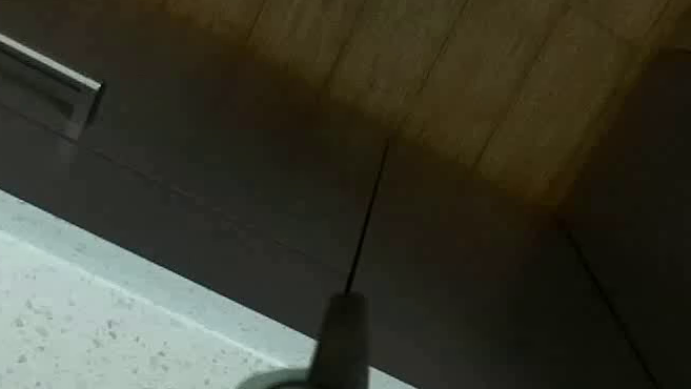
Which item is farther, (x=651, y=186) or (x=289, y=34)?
(x=289, y=34)

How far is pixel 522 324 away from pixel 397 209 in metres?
0.217

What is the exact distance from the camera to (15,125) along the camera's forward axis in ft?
1.855

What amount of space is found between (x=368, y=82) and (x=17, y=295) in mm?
923

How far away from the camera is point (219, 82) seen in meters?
0.975

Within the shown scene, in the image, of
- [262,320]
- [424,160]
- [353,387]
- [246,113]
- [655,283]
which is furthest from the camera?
[424,160]

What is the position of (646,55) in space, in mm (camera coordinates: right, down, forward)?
(474, -220, 1189)

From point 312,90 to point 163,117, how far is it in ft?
1.712

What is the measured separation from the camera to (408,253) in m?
0.672

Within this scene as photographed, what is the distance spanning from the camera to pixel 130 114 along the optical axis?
69.9 cm

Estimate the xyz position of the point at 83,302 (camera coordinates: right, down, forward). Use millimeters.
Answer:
(-120, 50, 369)

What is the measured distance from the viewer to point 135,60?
897mm

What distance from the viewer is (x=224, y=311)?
384 mm

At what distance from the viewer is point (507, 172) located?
1259mm

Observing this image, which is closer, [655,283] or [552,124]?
[655,283]

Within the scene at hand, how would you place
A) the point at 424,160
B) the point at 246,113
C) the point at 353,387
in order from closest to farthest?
the point at 353,387 < the point at 246,113 < the point at 424,160

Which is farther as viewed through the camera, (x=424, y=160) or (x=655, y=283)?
(x=424, y=160)

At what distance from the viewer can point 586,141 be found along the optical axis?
123.0cm

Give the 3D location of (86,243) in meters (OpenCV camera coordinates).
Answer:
(-0.123, 0.024, 0.386)

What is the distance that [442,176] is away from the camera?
1090 millimetres

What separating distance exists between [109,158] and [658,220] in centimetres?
55.9

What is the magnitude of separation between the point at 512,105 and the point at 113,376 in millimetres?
960
